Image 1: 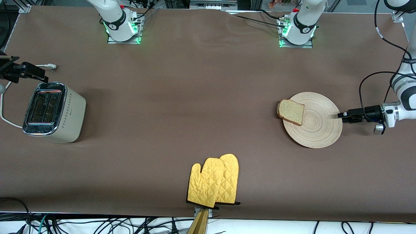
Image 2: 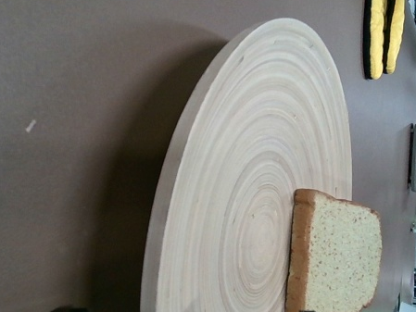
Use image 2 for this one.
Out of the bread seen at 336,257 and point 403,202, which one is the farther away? point 403,202
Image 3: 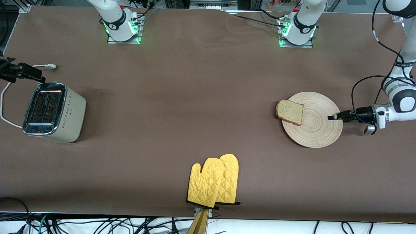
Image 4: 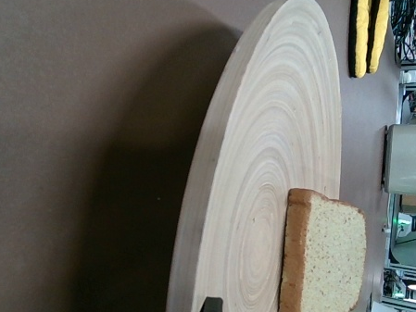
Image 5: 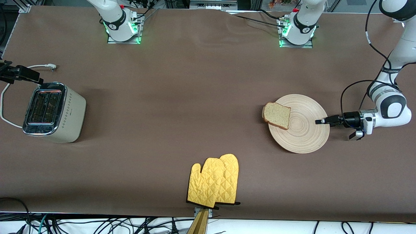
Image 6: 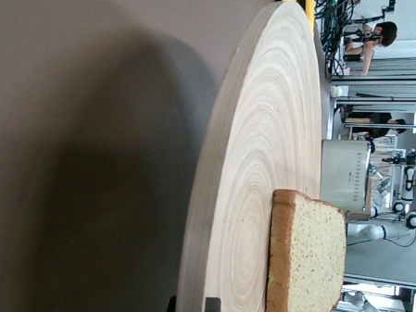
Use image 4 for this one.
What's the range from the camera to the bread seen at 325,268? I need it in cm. 28.9 centimeters
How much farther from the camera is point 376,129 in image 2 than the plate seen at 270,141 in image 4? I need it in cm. 46.8 centimeters
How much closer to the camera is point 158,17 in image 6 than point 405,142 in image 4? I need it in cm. 98.0 centimeters
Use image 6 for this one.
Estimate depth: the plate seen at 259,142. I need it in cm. 23.1 centimeters
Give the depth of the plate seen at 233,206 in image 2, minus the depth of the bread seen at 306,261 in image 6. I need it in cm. -6.5 centimeters
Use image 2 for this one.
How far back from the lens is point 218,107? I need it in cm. 17.0 centimeters
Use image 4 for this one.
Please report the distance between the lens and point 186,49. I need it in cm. 18.7 centimeters
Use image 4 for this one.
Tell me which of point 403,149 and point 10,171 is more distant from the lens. point 403,149
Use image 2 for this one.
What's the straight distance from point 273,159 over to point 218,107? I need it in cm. 11.5 centimeters
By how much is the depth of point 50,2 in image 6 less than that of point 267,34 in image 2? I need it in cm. 5.1 centimeters
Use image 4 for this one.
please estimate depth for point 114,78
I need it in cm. 14.5 centimeters
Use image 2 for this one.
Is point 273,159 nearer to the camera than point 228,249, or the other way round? point 228,249
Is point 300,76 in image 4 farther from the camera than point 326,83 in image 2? no
